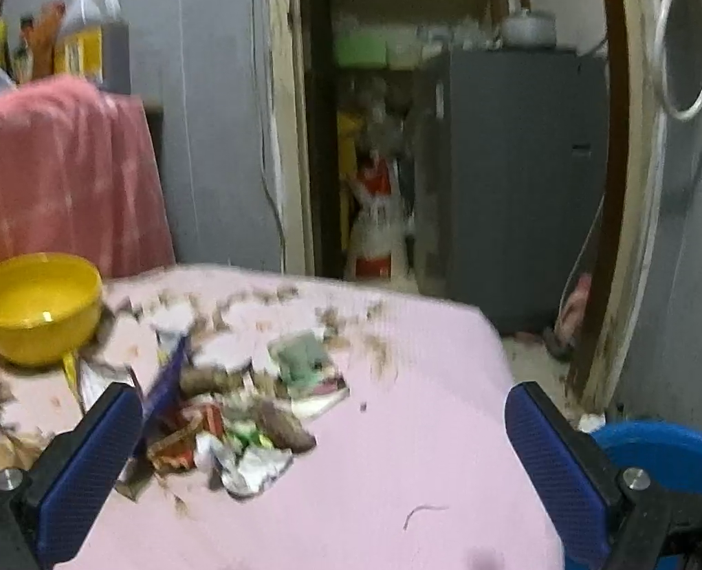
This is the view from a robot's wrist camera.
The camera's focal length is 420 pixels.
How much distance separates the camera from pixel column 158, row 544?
6.7 inches
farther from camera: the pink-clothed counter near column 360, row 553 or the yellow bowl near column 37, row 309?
The yellow bowl
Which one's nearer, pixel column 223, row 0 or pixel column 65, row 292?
Pixel column 65, row 292
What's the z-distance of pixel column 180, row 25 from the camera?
23.9 inches
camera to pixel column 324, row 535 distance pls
7.2 inches
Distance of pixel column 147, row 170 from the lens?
23.3 inches
